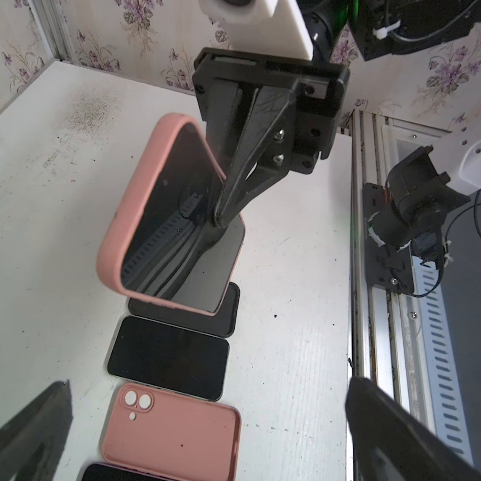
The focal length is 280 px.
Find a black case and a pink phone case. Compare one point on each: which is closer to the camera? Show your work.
Black case: at (216, 325), depth ≈ 39.0 cm
Pink phone case: at (180, 439), depth ≈ 32.4 cm
Compare the depths: 32.4 < 39.0
Answer: pink phone case
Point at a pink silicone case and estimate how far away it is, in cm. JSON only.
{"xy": [165, 132], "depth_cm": 11.0}
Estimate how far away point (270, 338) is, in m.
0.391
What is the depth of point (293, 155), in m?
0.207
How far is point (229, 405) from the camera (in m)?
0.347
